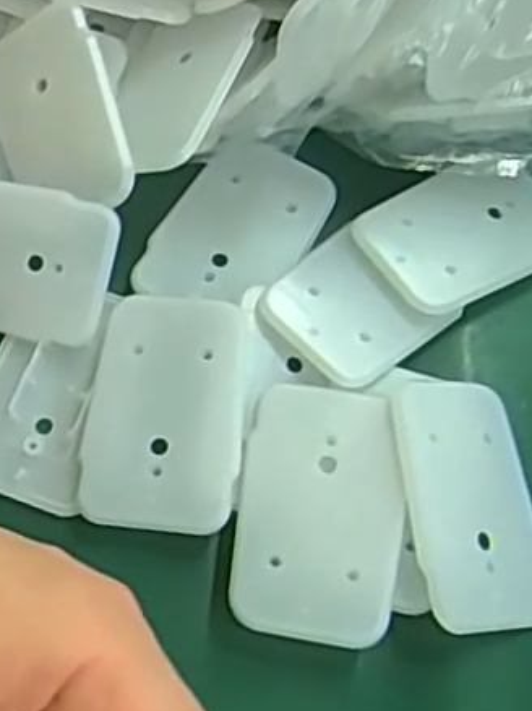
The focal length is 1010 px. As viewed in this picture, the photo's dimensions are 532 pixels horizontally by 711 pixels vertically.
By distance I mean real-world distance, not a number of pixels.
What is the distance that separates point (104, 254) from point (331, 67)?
0.085 m

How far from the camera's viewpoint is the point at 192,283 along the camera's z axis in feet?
1.013

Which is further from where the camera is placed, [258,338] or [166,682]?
[258,338]

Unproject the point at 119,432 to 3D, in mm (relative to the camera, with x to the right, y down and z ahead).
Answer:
(-42, 22, 288)

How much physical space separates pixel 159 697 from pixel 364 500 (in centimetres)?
9.6

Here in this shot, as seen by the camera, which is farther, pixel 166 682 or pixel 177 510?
pixel 177 510

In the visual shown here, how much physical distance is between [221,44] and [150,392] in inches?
4.36

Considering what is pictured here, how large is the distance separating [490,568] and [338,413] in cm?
5.8

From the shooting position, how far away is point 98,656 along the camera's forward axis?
0.642 feet

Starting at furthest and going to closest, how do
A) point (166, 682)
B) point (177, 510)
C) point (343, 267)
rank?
point (343, 267) > point (177, 510) > point (166, 682)

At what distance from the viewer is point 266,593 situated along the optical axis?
27.0 cm

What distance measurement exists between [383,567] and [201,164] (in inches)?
5.37

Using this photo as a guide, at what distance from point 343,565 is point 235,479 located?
0.122ft

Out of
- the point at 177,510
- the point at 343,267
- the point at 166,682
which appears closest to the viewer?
the point at 166,682

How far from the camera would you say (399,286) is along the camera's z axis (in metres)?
0.307

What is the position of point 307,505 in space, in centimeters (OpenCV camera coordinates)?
(1.1, 4.1, 28.0)

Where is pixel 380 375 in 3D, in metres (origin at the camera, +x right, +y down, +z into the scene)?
(0.033, 0.006, 0.296)

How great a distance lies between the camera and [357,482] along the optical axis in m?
0.281

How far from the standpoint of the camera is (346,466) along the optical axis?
28.3cm

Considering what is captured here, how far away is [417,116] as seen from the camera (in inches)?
11.96

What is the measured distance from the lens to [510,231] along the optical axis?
0.320m

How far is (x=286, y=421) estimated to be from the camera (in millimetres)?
289

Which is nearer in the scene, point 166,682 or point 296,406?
point 166,682
